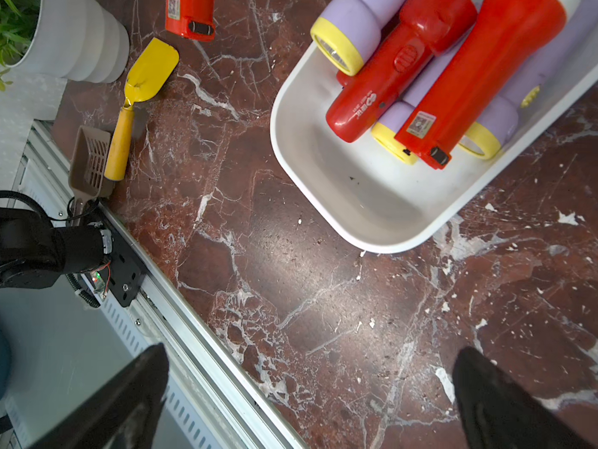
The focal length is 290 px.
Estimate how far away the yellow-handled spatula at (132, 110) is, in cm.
39.0
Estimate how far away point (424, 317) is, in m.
0.26
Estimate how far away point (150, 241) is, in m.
0.42
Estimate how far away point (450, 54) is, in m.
0.22
